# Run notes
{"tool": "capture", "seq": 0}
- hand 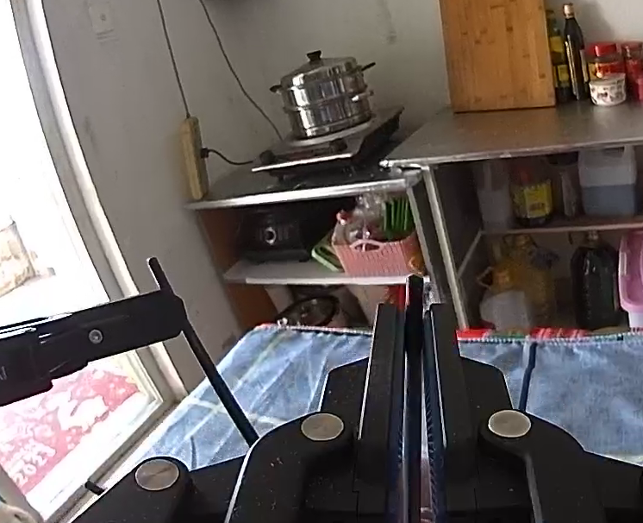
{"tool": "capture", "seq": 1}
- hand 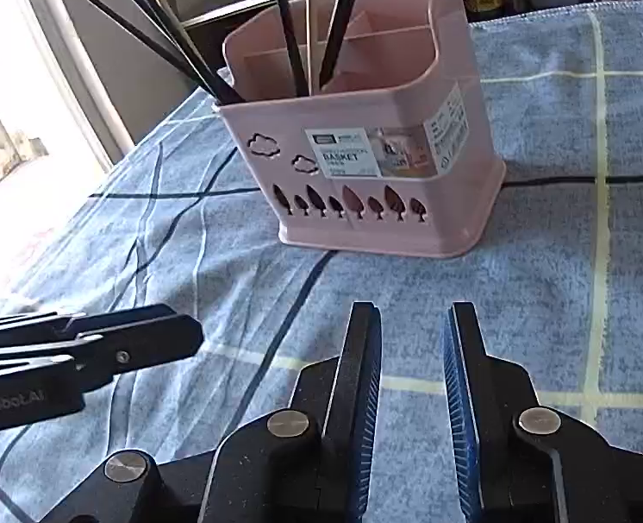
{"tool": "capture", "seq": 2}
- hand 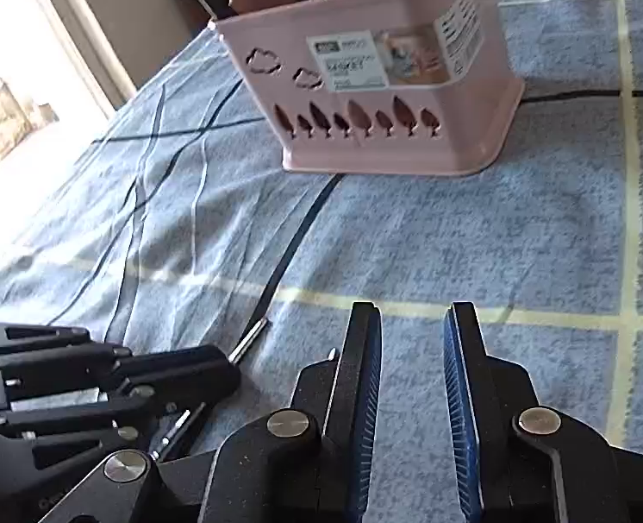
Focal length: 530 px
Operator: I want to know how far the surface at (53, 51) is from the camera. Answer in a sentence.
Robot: That's 1.39 metres.
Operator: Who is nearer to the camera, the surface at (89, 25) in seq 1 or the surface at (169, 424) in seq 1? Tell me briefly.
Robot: the surface at (169, 424) in seq 1
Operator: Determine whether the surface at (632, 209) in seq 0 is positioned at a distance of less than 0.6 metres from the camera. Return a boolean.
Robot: False
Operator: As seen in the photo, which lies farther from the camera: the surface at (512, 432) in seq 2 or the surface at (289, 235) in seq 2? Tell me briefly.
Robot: the surface at (289, 235) in seq 2
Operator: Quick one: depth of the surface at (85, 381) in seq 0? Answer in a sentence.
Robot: It's 2.06 metres away.
